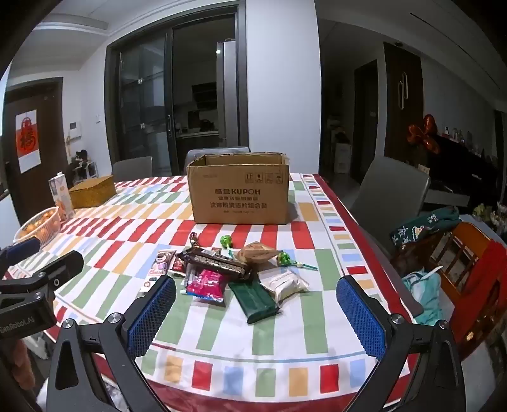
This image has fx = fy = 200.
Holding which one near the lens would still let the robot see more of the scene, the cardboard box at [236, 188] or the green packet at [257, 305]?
the green packet
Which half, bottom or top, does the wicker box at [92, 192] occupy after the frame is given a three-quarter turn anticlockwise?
top
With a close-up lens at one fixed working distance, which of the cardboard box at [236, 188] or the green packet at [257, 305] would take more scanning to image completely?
the cardboard box
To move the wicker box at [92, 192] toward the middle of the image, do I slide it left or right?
right
